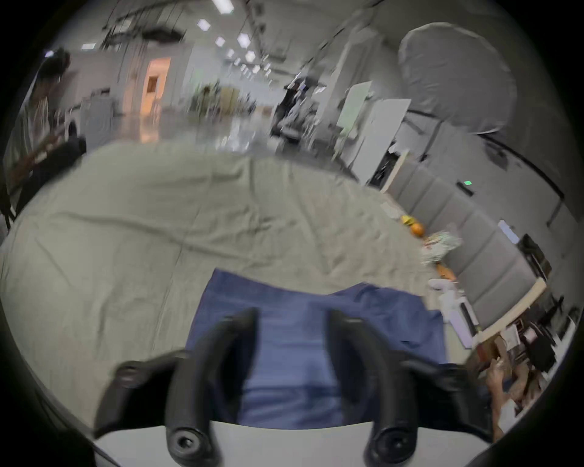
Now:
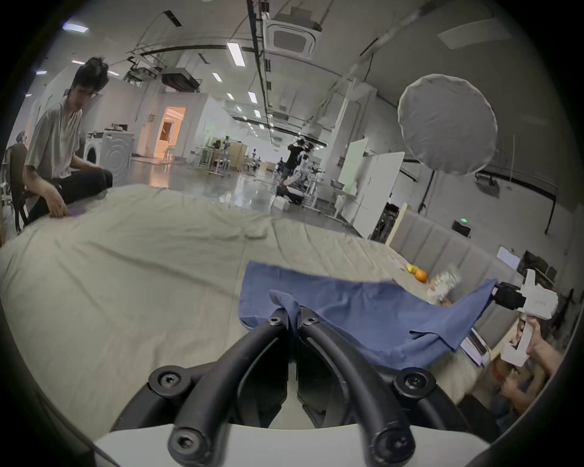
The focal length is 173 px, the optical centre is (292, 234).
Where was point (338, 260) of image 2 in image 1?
[321, 202]
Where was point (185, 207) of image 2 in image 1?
[157, 155]
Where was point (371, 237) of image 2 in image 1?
[369, 183]
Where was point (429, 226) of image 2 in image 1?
[431, 177]
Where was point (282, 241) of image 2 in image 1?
[257, 180]
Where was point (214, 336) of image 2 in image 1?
[154, 291]
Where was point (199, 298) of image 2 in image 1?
[147, 249]
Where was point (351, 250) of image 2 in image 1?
[339, 193]
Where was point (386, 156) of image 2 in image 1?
[389, 102]
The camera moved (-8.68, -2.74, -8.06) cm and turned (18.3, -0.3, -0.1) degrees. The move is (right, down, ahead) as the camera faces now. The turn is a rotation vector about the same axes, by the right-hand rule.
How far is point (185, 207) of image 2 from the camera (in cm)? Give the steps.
Match in image 1: (157, 155)
Lens distortion: too large to triangulate
Depth: about 74.4 cm
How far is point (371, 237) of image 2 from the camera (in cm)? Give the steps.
Match in image 1: (369, 183)
Lens distortion: too large to triangulate
Depth: about 298.7 cm
